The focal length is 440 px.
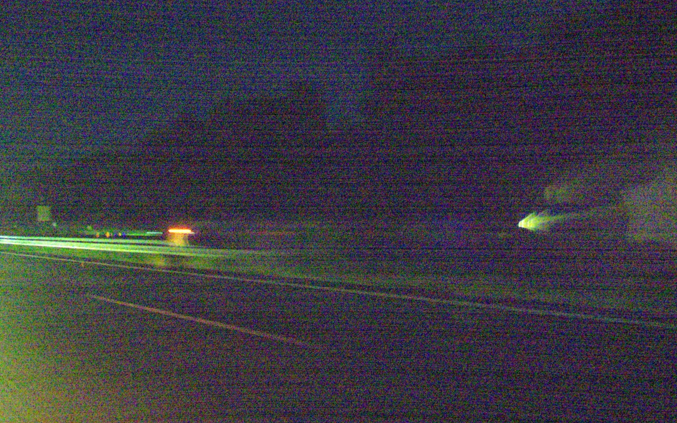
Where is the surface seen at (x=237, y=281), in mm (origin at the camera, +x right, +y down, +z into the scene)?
(-2774, 1860, 11942)

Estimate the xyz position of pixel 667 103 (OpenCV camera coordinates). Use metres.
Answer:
(19.35, -6.18, 27.76)

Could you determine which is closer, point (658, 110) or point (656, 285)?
point (656, 285)

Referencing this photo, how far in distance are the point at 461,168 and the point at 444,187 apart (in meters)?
1.88

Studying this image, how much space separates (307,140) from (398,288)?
3869 centimetres

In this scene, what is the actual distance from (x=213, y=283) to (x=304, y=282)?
95.5 inches

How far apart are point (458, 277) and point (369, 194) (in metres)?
29.0

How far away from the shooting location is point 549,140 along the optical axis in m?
34.4

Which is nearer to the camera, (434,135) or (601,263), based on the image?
(601,263)

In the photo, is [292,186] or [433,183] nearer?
[433,183]

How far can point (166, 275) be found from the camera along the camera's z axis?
13.7 meters

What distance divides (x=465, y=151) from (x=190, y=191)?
3588 centimetres

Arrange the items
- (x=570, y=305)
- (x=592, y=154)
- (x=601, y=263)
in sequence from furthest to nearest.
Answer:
(x=592, y=154)
(x=601, y=263)
(x=570, y=305)

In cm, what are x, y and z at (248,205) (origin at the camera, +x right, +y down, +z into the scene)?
(-1006, -72, 4868)

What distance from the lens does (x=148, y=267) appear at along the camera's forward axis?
16.5 m

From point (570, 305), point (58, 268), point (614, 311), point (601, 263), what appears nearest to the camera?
point (614, 311)

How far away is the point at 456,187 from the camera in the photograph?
3463 cm

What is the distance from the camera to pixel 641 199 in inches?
1119

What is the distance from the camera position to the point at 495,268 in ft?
31.4

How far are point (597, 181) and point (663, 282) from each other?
84.4ft

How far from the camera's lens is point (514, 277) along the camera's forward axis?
29.9 feet

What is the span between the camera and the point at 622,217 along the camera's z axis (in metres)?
27.8

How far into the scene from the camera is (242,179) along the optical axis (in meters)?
53.6
